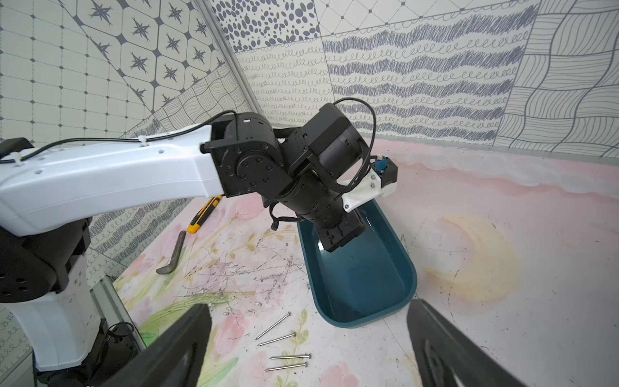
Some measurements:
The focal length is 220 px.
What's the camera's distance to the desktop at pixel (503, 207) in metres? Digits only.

0.409

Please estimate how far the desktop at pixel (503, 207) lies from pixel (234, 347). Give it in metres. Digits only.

0.561

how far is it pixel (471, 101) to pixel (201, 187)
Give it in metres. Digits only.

0.571

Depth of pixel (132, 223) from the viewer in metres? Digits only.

0.664

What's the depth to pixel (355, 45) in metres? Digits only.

0.536

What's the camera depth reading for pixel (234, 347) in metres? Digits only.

0.403

